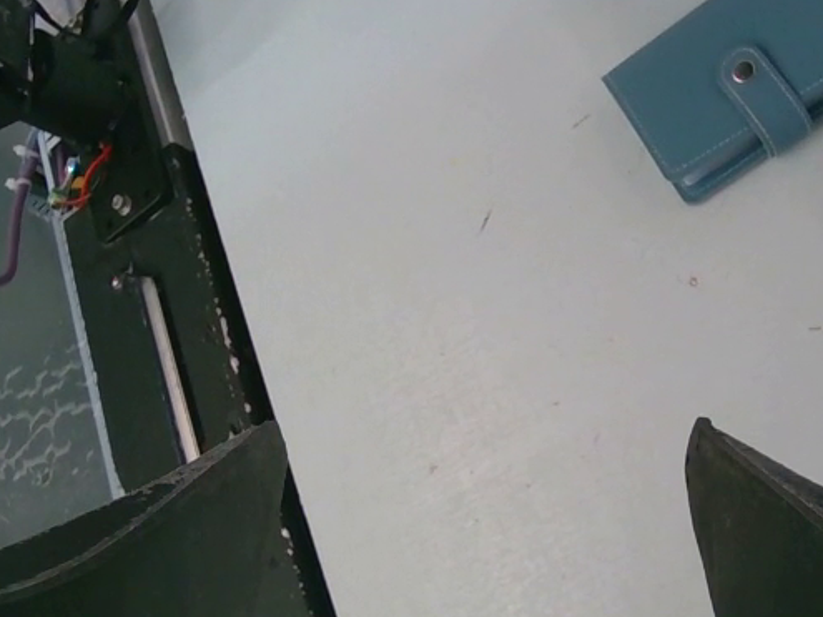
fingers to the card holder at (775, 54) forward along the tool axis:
22cm.
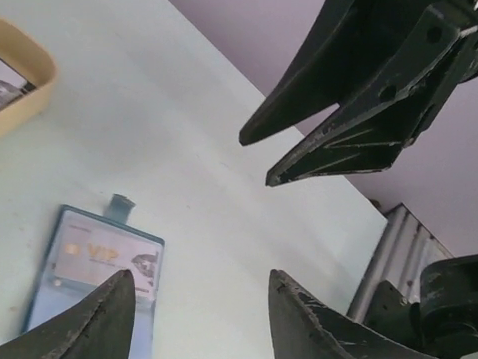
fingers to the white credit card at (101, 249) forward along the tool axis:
14cm.
